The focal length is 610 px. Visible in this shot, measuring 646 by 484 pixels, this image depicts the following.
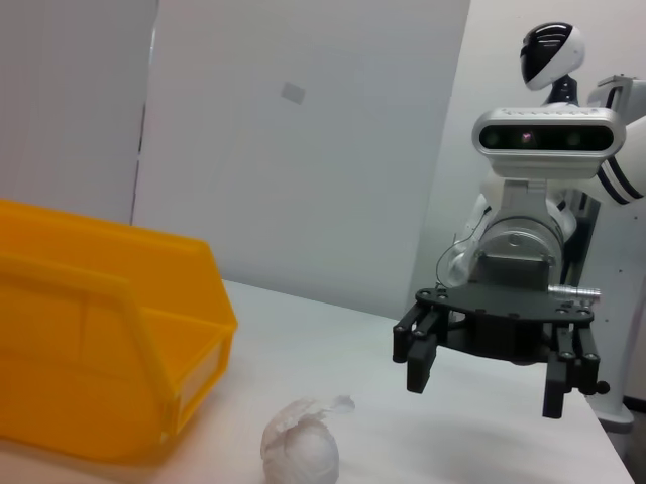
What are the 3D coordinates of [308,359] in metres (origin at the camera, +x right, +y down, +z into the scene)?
(-0.008, 0.112, 0.601)

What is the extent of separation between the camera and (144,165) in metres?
0.85

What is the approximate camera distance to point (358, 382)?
1.857 ft

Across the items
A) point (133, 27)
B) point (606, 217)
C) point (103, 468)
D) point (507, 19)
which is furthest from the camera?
point (507, 19)

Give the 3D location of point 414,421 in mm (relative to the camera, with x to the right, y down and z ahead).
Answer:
(81, 146, 508)

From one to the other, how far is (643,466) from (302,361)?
1840 millimetres

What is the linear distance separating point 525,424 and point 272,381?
22.6cm

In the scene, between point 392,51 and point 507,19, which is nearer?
point 392,51

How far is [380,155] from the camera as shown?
2.644 feet

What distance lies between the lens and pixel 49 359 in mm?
362

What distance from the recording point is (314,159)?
817 millimetres

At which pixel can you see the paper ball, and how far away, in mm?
[300,455], 359 mm

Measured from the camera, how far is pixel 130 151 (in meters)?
0.82

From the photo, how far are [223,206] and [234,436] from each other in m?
0.45

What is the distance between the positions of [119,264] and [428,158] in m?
0.46

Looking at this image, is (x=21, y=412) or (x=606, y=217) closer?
(x=21, y=412)

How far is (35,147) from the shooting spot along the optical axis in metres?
0.64

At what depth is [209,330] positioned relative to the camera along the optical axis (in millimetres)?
469
